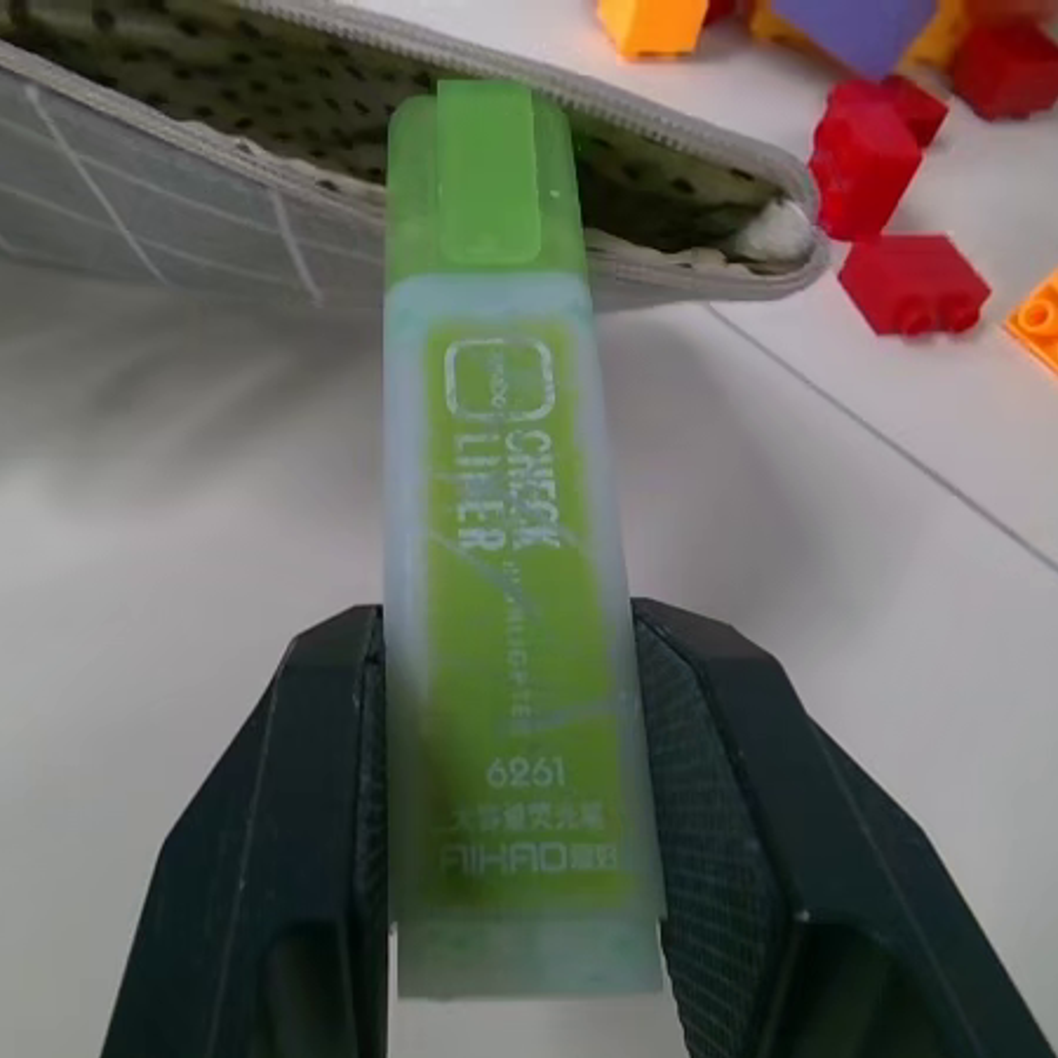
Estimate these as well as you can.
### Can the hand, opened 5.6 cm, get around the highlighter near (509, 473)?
Yes.

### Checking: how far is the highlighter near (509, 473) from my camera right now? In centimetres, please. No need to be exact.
Depth: 9 cm.

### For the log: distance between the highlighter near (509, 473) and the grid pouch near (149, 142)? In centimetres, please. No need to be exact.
8 cm

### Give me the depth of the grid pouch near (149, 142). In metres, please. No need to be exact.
Estimated at 0.13 m.

